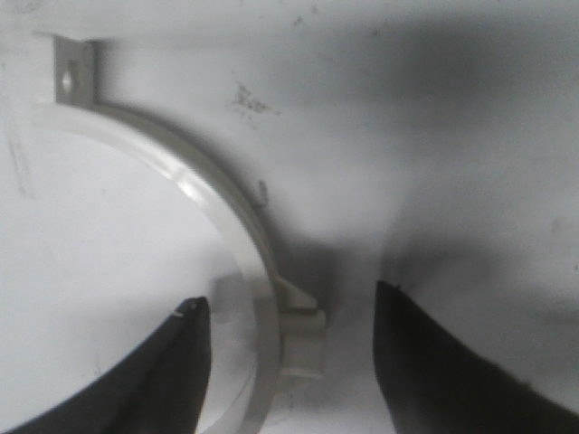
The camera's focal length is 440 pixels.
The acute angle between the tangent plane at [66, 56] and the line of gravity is 14°.
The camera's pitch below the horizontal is 77°.
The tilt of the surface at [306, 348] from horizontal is 3°.
